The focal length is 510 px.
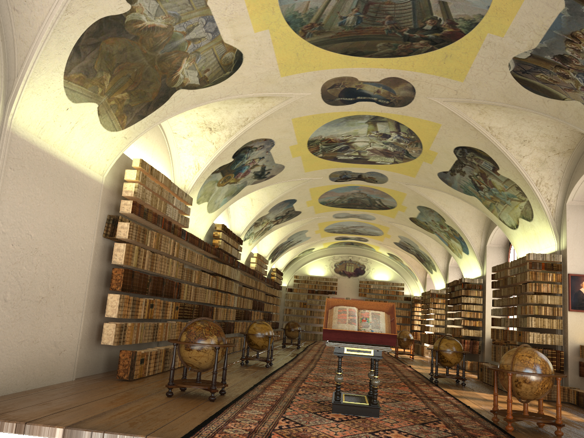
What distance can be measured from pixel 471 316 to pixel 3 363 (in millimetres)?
17981

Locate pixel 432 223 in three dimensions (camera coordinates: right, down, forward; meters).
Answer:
(6.68, -0.25, 24.14)

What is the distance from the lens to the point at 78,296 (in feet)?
32.9

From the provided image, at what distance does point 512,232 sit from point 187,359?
1239 cm

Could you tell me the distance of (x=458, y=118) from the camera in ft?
43.9

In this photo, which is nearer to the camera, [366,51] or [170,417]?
[170,417]

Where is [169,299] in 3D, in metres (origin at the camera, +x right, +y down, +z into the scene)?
(-3.70, 2.12, 15.28)

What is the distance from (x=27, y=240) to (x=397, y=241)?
26.6m

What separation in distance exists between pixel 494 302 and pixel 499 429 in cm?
906

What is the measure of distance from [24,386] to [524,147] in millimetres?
12721

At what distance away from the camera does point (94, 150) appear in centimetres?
1006

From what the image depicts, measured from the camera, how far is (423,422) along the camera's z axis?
27.5 ft

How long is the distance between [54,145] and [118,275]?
3165 millimetres

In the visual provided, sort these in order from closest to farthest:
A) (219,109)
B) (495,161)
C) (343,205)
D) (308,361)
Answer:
(219,109)
(495,161)
(308,361)
(343,205)

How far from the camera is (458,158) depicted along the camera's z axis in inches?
621

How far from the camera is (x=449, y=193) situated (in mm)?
19070

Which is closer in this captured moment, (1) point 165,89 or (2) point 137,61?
(2) point 137,61

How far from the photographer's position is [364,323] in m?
8.72

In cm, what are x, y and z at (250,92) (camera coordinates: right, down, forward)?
(-101, -335, 1238)

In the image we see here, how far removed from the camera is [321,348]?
27.9m

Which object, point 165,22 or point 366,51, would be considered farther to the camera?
point 366,51

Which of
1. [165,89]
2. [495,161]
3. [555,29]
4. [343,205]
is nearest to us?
[555,29]

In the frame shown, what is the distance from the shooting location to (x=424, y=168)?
18.0 m
